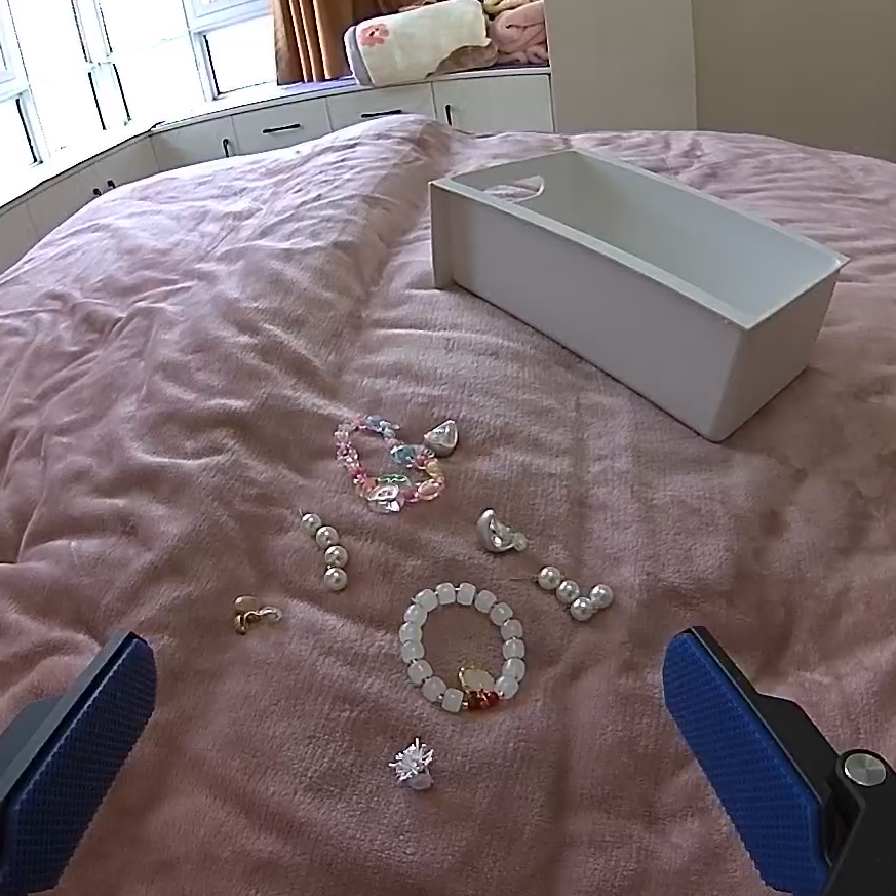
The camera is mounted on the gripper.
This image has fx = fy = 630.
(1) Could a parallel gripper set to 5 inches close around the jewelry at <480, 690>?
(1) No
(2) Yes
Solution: 2
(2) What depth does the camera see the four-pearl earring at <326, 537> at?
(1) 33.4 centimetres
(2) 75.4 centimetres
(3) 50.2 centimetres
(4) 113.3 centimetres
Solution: 1
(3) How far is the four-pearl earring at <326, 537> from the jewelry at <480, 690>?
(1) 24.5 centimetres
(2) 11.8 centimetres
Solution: 2
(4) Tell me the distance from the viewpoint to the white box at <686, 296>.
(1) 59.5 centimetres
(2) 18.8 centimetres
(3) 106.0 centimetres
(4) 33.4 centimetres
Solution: 4
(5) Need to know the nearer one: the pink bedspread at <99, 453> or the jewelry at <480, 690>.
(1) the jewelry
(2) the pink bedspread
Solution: 1
